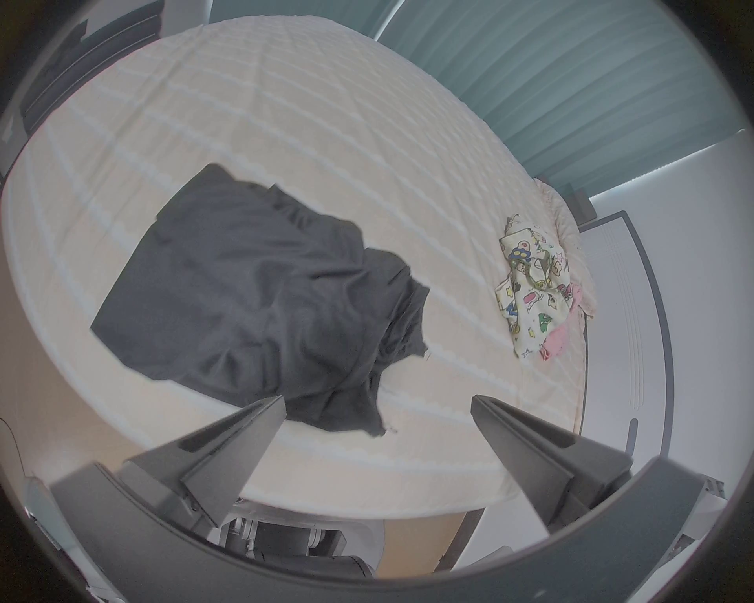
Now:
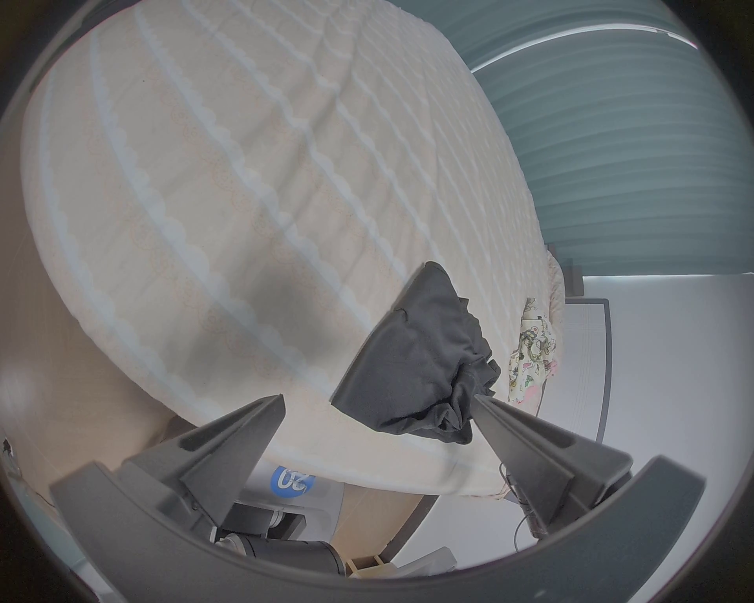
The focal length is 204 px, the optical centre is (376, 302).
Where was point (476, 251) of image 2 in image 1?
[342, 152]
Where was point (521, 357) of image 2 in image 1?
[516, 288]
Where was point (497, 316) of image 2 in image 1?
[430, 227]
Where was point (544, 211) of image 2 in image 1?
[515, 142]
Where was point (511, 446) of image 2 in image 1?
on the gripper
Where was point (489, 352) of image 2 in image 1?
[401, 269]
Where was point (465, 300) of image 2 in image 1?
[286, 191]
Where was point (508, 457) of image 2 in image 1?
on the gripper
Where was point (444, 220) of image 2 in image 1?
[263, 132]
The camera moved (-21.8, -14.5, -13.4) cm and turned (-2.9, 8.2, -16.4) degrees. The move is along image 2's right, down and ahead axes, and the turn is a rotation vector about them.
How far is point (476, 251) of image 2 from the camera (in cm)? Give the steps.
Match in image 1: (342, 152)
Lens distortion: too large to triangulate
Depth ≈ 37.6 cm
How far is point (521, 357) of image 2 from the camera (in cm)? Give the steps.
Match in image 1: (516, 288)
Lens distortion: too large to triangulate
Depth ≈ 54.1 cm
